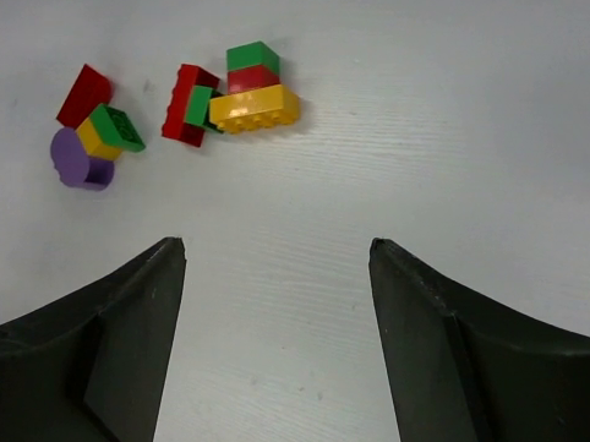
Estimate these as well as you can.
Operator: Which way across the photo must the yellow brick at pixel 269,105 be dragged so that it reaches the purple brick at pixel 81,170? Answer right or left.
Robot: left
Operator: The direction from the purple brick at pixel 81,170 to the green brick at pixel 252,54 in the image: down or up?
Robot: up
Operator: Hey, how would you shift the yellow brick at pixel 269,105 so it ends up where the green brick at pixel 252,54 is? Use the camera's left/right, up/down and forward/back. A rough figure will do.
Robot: 1 cm to the left, then 4 cm up, then 2 cm forward
